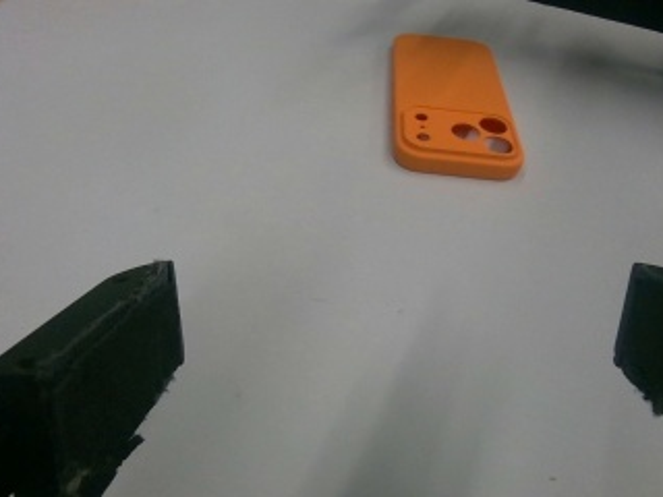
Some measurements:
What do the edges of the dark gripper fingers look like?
The edges of the dark fingers look rough and ragged, with small bits sticking out.
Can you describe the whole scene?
The view looks down at a plain, pale grey or white surface with faint shadows on it. An orange phone case with camera cutouts lies toward the top, right of the middle. Dark gripper fingers reach in from the lower left and the right edge, and something dark shows in the top right corner.
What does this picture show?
An orange phone case lies on a plain whitish surface, with two dark gripper fingers at the sides of the view.
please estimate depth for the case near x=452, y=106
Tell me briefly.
Roughly 27.5 centimetres.
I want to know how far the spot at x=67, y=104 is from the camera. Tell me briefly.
Roughly 27.3 centimetres.
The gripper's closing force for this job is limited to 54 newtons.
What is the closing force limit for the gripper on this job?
The closing force limit is 54 newtons.
